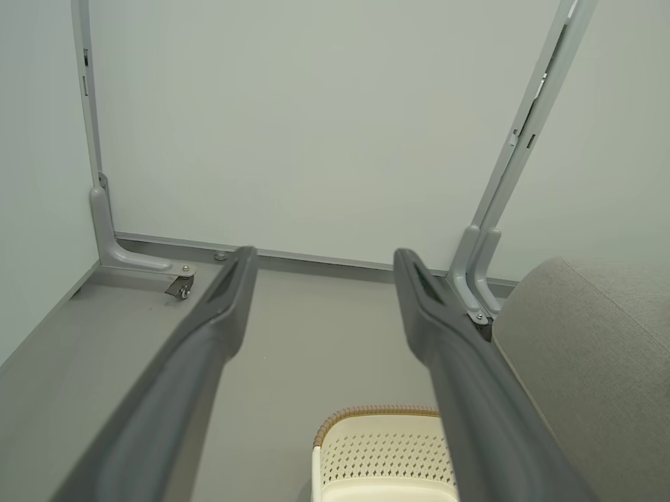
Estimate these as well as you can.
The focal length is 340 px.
### Distance of point (x=500, y=22) from the lens? Measure in inches. Roughly is fine. Return JSON.
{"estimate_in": 28}

### Based on this photo, what's the distance between point (x=42, y=215) and point (x=272, y=209)? Measure in inches. Roughly is fine. Return JSON.
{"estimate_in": 19}

### How far into the scene is point (x=190, y=257), counting from the camera? Measure in inches. Roughly is fine. Return JSON.
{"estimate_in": 37}

### How far is point (x=58, y=144) away from point (x=557, y=94)? Measure in inches. Roughly is fine. Return JSON.
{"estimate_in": 41}

